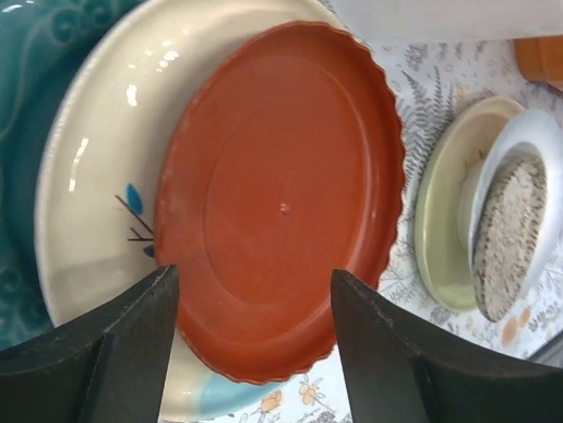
Question: Work out which of point column 553, row 92 and point column 467, row 343 is closer to the camera. Return JSON.
Answer: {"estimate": "point column 467, row 343"}

Question: Work out which of point column 230, row 87 and point column 452, row 112 is closer to the camera. Return JSON.
Answer: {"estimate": "point column 230, row 87"}

Question: Work out which of point column 442, row 162 and point column 55, row 356 is closer to the camera. Return JSON.
Answer: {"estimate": "point column 55, row 356"}

Question: what depth is point column 457, row 220 at
I need it in m. Return JSON.
Answer: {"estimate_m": 0.401}

Question: How far is point column 457, row 220 away from point column 230, row 87 (m)? Return JSON.
Answer: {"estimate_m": 0.294}

Question: I need the actual distance from point column 452, row 112 to point column 442, row 162, not the on-screen one. I need it in m. Return JSON.
Answer: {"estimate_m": 0.052}

